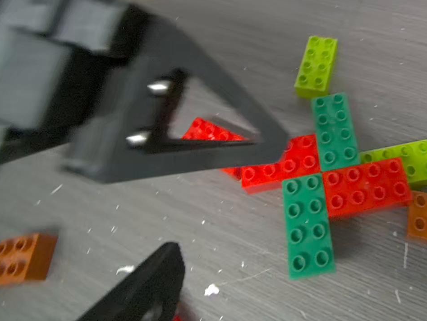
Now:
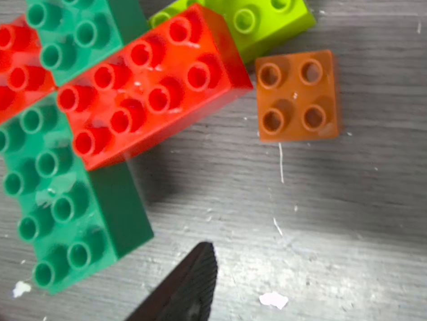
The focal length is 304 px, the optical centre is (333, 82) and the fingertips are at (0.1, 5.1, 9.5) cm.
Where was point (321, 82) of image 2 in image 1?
out of view
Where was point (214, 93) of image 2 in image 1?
[405, 199]
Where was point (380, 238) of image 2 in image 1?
out of view
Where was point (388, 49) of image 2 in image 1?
out of view
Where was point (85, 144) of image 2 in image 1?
[337, 202]
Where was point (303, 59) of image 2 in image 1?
out of view
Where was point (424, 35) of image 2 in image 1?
out of view
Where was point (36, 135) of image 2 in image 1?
[311, 191]
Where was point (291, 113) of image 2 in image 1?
out of view
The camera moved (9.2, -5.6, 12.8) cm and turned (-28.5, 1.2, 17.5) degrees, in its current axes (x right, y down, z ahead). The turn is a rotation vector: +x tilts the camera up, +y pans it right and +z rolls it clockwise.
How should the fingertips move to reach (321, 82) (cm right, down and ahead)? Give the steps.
Same point in image 1: out of view, so can't triangulate
Estimated depth ≈ 11.7 cm
Right of the camera = (x - centre x) × depth / focal length = (321 - 333) × 11.7 / 304 = -0.5 cm
Down from the camera = (y - centre y) × depth / focal length = (82 - 82) × 11.7 / 304 = 0.0 cm
From the fingertips = (right, down, depth) - fingertips = (-0.5, 0.0, 11.7) - (0.1, 5.1, 9.5) = (-0.6, -5.1, 2.2) cm
Would closing now pinch that exact spot? no
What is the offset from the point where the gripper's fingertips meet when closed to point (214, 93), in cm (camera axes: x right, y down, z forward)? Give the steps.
Same point in image 1: (405, 199)
Lens distortion: small
Corrected for the turn = (405, 199) rotated by (28.5, -1.2, -17.5) degrees = (403, 20)
Parallax in x = 403 - 214 = 189 px
Pixels from centre = 403 - 333 = 70 px
Depth = (focal length × move right - pixels from centre × move ahead) / parallax = (304 × 9.2 - 70 × 12.8) / 189 = (2796.8 - 896) / 189 = 1900.8 / 189 = 10.1 cm
Right of the camera = (x - centre x) × depth / focal length = (214 - 333) × 10.1 / 304 = -4.0 cm
Down from the camera = (y - centre y) × depth / focal length = (93 - 82) × 10.1 / 304 = 0.4 cm
From the fingertips = (right, down, depth) - fingertips = (-4.0, 0.4, 10.1) - (0.1, 5.1, 9.5) = (-4.1, -4.7, 0.6) cm
Would closing now pinch that exact spot? no
